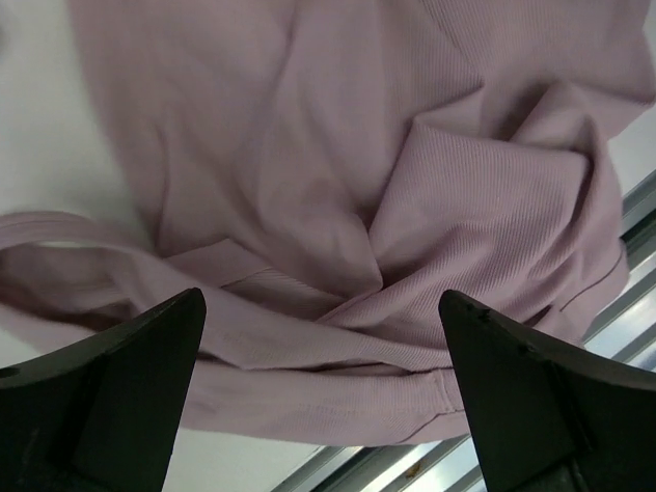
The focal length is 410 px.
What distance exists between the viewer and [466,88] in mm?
206

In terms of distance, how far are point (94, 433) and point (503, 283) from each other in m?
0.183

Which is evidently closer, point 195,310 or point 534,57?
point 195,310

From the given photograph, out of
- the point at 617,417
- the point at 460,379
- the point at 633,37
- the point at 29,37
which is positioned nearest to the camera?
the point at 617,417

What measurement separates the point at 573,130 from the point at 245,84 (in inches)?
6.25

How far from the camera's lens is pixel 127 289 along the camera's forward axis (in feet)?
0.633

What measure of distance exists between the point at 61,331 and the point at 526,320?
0.769 ft

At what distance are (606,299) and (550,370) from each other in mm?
187

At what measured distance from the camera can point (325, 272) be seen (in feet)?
0.674

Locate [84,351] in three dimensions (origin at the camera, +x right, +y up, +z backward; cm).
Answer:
(-5.4, -2.4, -9.0)

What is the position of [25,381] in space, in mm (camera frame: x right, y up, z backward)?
(-52, -23, -69)

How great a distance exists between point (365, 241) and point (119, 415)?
13.4 centimetres

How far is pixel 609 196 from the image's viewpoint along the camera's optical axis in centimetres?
20.1

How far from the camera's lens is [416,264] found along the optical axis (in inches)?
8.10

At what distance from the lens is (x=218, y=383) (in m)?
0.198

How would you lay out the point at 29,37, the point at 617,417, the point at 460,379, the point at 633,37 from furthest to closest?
the point at 633,37 → the point at 29,37 → the point at 460,379 → the point at 617,417

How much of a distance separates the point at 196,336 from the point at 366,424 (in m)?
0.123

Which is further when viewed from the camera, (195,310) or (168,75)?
(168,75)

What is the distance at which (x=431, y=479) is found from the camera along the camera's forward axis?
0.247 meters

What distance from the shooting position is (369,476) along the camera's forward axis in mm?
243

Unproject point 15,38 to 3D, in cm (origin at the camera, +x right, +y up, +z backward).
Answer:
(-14.5, 9.6, -18.8)

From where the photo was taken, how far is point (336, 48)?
0.199 m

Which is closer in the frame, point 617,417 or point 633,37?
point 617,417
